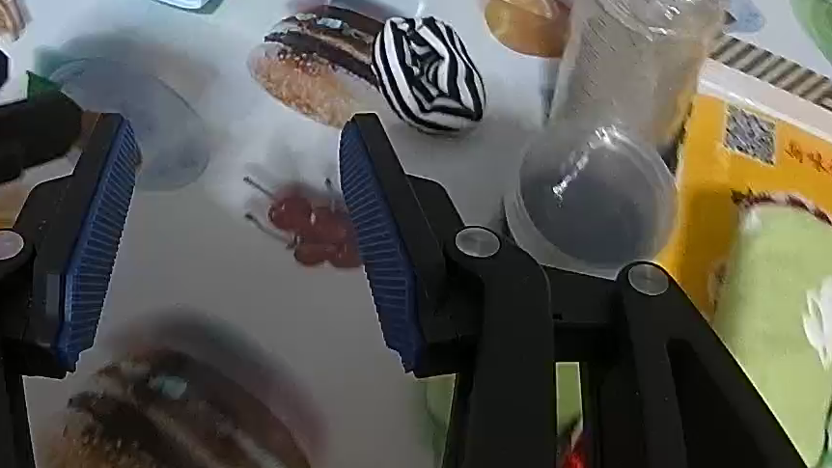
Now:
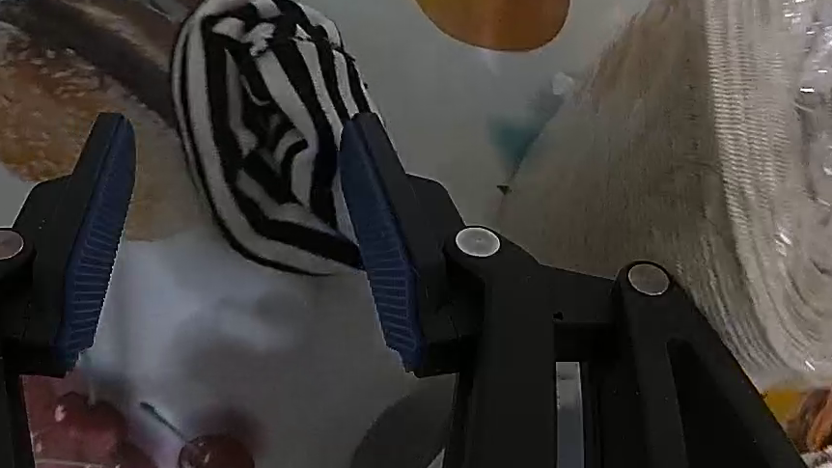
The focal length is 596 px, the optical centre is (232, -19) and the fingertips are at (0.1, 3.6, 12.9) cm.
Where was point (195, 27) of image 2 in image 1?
[387, 26]
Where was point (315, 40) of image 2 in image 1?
[445, 27]
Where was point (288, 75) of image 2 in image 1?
[434, 34]
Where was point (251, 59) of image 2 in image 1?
[416, 32]
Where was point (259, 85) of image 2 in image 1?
[421, 41]
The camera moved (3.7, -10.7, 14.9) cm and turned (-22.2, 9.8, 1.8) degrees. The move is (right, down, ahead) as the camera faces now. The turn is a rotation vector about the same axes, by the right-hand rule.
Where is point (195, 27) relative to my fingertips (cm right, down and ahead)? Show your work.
In image 1: (387, 26)
Lens distortion: small
Without the rotation = (387, 26) rotated by (22.2, -9.8, -1.8) degrees = (283, -213)
Parallax in y = -213 - 27 = -240 px
Pixels from centre = -213 - (-19) = -194 px
Depth = (focal length × move down - pixels from centre × move ahead) / parallax = (596 × (-10.7) - (-194) × 14.9) / (-240) = (-6377.2 - (-2890.6)) / (-240) = -3486.6 / (-240) = 14.5 cm
Right of the camera = (x - centre x) × depth / focal length = (195 - 232) × 14.5 / 596 = -0.9 cm
Down from the camera = (y - centre y) × depth / focal length = (27 - (-19)) × 14.5 / 596 = 1.1 cm
From the fingertips = (right, down, depth) - fingertips = (-0.9, 1.1, 14.5) - (0.1, 3.6, 12.9) = (-1.0, -2.5, 1.6) cm
Between the fingers? no
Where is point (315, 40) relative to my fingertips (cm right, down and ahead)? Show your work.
In image 1: (445, 27)
Lens distortion: small
Without the rotation = (445, 27) rotated by (22.2, -9.8, -1.8) degrees = (339, -213)
Parallax in y = -213 - 40 = -253 px
Pixels from centre = -213 - (-19) = -194 px
Depth = (focal length × move down - pixels from centre × move ahead) / parallax = (596 × (-10.7) - (-194) × 14.9) / (-253) = (-6377.2 - (-2890.6)) / (-253) = -3486.6 / (-253) = 13.8 cm
Right of the camera = (x - centre x) × depth / focal length = (315 - 232) × 13.8 / 596 = 1.9 cm
Down from the camera = (y - centre y) × depth / focal length = (40 - (-19)) × 13.8 / 596 = 1.4 cm
From the fingertips = (right, down, depth) - fingertips = (1.9, 1.4, 13.8) - (0.1, 3.6, 12.9) = (1.8, -2.2, 0.9) cm
Between the fingers? no
